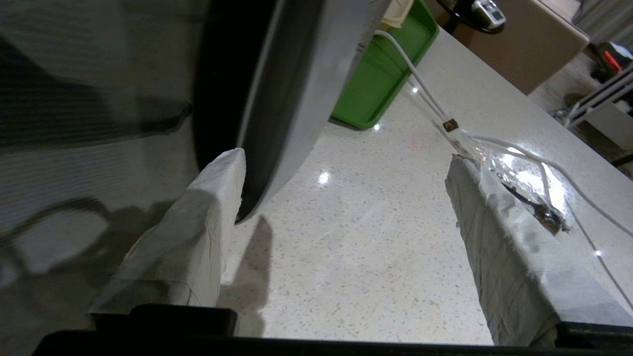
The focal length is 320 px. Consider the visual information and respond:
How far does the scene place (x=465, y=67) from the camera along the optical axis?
0.570 m

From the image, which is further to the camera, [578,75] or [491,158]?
[578,75]

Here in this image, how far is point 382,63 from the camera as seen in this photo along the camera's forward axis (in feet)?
1.552

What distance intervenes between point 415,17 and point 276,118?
0.563m

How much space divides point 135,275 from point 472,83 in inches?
23.82

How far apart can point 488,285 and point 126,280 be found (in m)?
0.097

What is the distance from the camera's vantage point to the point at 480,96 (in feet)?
1.778

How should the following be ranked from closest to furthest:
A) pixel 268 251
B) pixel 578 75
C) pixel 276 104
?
pixel 276 104 < pixel 268 251 < pixel 578 75

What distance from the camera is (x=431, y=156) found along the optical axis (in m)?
0.422

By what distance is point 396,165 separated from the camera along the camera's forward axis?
0.391 meters

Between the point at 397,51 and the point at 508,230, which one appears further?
the point at 397,51

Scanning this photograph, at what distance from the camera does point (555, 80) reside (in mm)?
2401

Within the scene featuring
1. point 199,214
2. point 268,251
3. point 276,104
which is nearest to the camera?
point 199,214

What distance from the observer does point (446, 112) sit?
1.546 ft

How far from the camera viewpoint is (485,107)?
0.528 meters

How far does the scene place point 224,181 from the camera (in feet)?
0.342

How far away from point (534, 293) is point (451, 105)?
47.5 centimetres

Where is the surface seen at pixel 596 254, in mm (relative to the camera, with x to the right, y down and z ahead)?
(399, 106, 445)

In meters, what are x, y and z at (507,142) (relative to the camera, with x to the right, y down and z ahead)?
(0.301, -0.060, 0.496)

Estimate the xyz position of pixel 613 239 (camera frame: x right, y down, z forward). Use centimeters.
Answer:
(45.4, 8.9, 47.7)

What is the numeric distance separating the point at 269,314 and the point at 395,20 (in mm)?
445

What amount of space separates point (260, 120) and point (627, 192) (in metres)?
0.722

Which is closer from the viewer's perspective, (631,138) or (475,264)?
(475,264)
